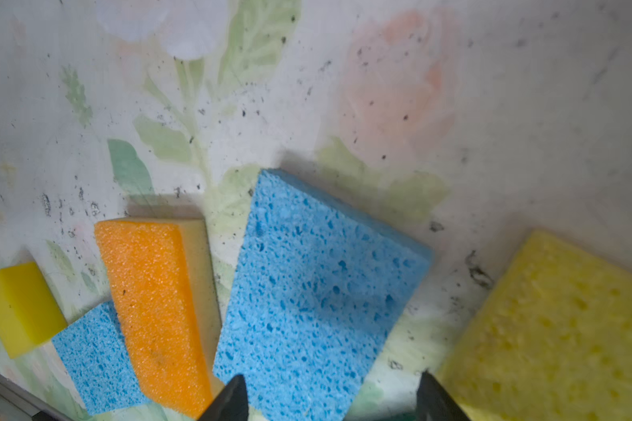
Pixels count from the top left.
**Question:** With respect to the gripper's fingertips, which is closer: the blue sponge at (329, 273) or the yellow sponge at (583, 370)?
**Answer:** The blue sponge.

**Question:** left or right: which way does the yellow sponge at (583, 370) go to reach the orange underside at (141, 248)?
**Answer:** Left.

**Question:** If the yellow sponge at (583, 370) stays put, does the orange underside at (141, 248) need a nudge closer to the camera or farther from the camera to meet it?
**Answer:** Closer.

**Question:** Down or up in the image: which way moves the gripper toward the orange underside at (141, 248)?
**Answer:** Up.

